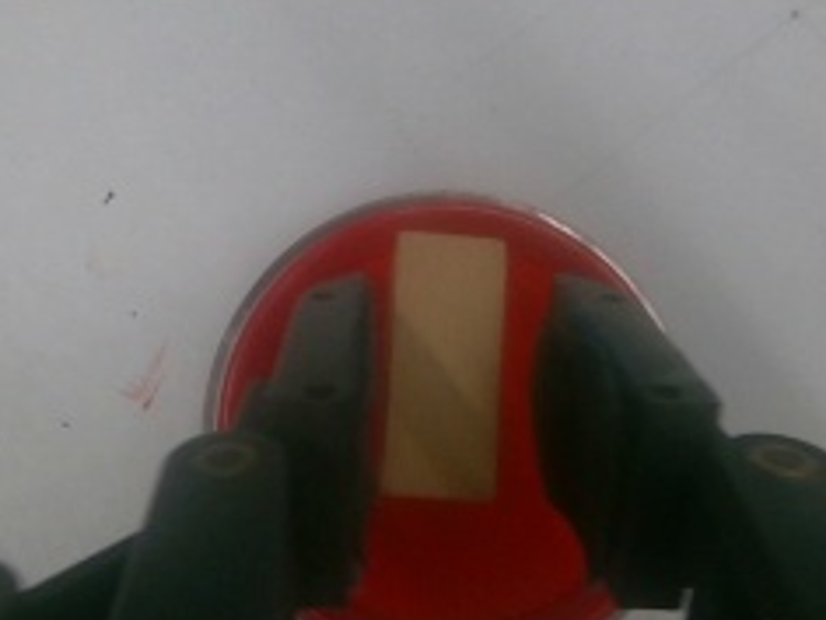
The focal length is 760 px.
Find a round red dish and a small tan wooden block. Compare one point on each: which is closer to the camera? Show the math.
Round red dish: at (477, 604), depth: about 11.9 cm
Small tan wooden block: at (446, 267), depth: about 9.8 cm
Compare the depths: 9.8 < 11.9
Answer: small tan wooden block
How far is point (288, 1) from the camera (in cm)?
14.9
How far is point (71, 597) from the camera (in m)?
0.062
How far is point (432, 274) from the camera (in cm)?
9.8
